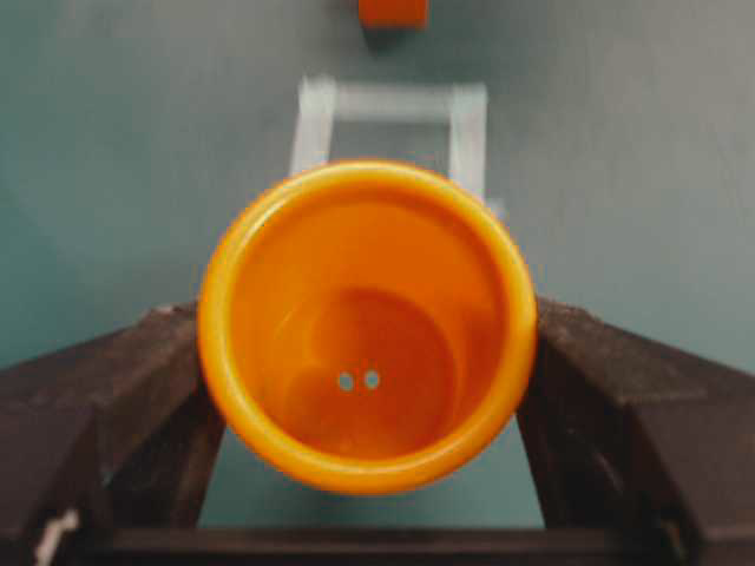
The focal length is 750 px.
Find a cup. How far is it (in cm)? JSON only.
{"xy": [367, 326], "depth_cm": 15.8}
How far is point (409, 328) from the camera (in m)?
0.157
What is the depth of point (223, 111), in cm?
25.1
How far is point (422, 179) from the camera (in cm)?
13.4
